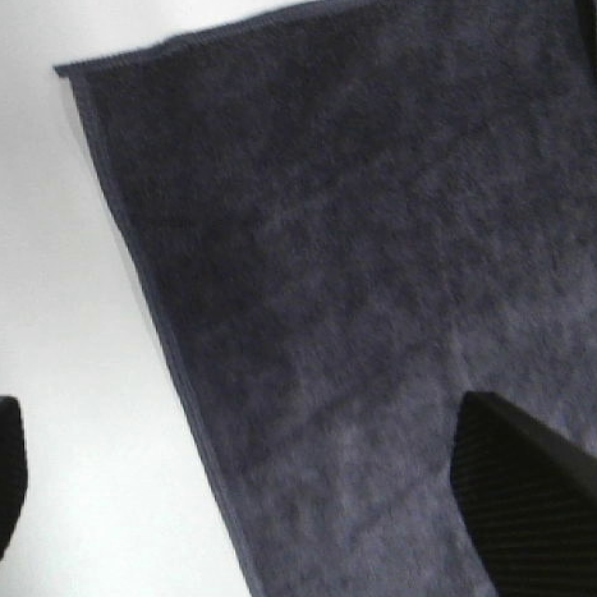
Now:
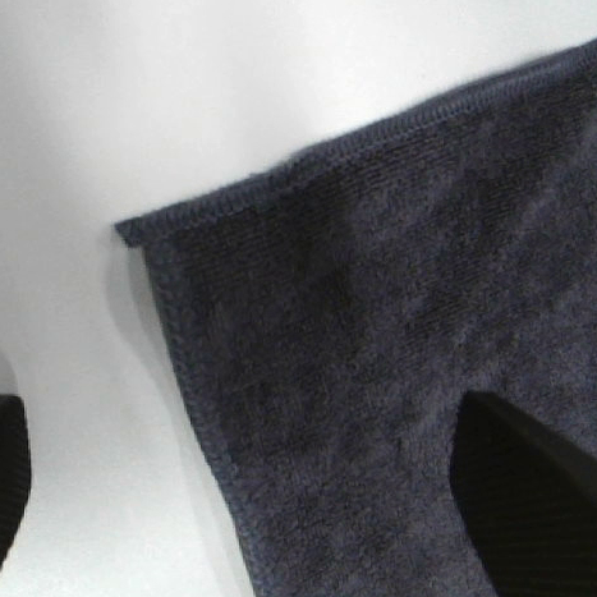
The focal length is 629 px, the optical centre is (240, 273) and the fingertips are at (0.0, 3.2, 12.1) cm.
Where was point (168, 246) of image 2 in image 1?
[83, 79]
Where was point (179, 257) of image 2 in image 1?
[91, 87]
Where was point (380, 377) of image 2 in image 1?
[234, 189]
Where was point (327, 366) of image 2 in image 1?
[195, 175]
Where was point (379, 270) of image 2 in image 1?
[229, 117]
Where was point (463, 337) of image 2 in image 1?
[296, 172]
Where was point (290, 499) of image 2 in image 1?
[173, 257]
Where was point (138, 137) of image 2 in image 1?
[66, 18]
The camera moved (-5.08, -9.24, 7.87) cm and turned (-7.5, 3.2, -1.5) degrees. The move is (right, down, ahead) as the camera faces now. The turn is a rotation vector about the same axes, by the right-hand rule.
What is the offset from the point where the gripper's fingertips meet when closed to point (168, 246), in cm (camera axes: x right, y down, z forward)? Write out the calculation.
In image 1: (83, 79)
Lens distortion: small
Corrected for the turn = (83, 79) rotated by (7.5, -3.2, 1.5) degrees = (42, -24)
Shift in y = -24 − 246 = -270 px
Pixels from centre = -24 − 273 = -297 px
Depth = (focal length × move down − pixels from centre × move ahead) / shift = (629 × (-9.24) − (-297) × 7.87) / (-270) = (-5811.96 − (-2337.39)) / (-270) = -3474.57 / (-270) = 12.9 cm
Right of the camera = (x − centre x) × depth / focal length = (168 − 240) × 12.9 / 629 = -1.5 cm
Down from the camera = (y − centre y) × depth / focal length = (246 − 273) × 12.9 / 629 = -0.6 cm
From the fingertips = (right, down, depth) − fingertips = (-1.5, -0.6, 12.9) − (0.0, 3.2, 12.1) = (-1.5, -3.8, 0.8) cm
Would closing now pinch that exact spot? no
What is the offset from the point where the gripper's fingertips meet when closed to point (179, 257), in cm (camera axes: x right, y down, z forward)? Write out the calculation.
In image 1: (91, 87)
Lens distortion: small
Corrected for the turn = (91, 87) rotated by (7.5, -3.2, 1.5) degrees = (51, -15)
Shift in y = -15 − 257 = -272 px
Pixels from centre = -15 − 273 = -288 px
Depth = (focal length × move down − pixels from centre × move ahead) / shift = (629 × (-9.24) − (-288) × 7.87) / (-272) = (-5811.96 − (-2266.56)) / (-272) = -3545.4 / (-272) = 13.0 cm
Right of the camera = (x − centre x) × depth / focal length = (179 − 240) × 13.0 / 629 = -1.3 cm
Down from the camera = (y − centre y) × depth / focal length = (257 − 273) × 13.0 / 629 = -0.3 cm
From the fingertips = (right, down, depth) − fingertips = (-1.3, -0.3, 13.0) − (0.0, 3.2, 12.1) = (-1.3, -3.5, 0.9) cm
Would closing now pinch that exact spot? no
